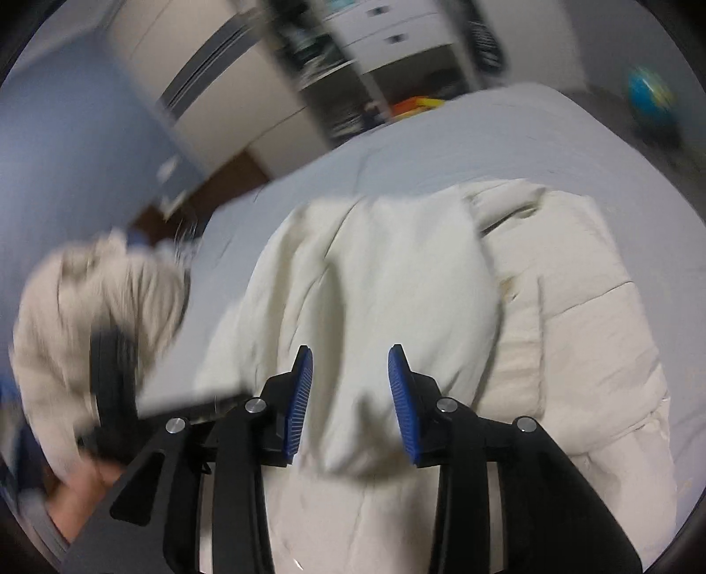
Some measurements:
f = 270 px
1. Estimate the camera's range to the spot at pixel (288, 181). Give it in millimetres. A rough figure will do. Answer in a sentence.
Relative to the camera, the spot at pixel (288, 181) sits at a depth of 922 mm.
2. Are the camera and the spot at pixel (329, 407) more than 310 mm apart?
No.
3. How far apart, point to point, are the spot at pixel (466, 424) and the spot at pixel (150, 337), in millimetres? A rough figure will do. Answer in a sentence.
The direct distance between the spot at pixel (466, 424) and the spot at pixel (150, 337) works out to 828 mm.
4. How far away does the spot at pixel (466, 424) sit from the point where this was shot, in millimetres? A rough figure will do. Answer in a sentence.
The depth of the spot at pixel (466, 424) is 67 mm.
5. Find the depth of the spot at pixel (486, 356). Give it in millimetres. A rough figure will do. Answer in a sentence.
From the look of it, the spot at pixel (486, 356) is 149 mm from the camera.
